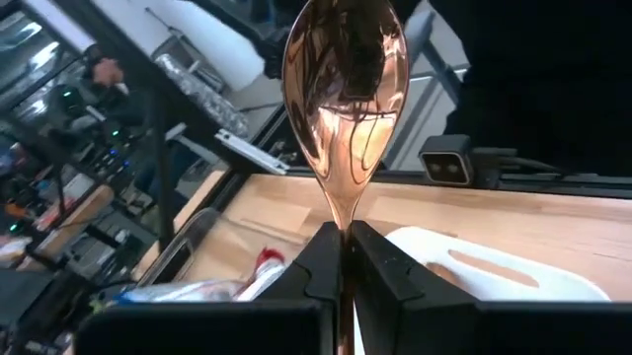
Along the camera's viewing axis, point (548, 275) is 17 cm out.
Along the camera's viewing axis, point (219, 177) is 76 cm out.
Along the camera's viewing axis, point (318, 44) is 10 cm out.
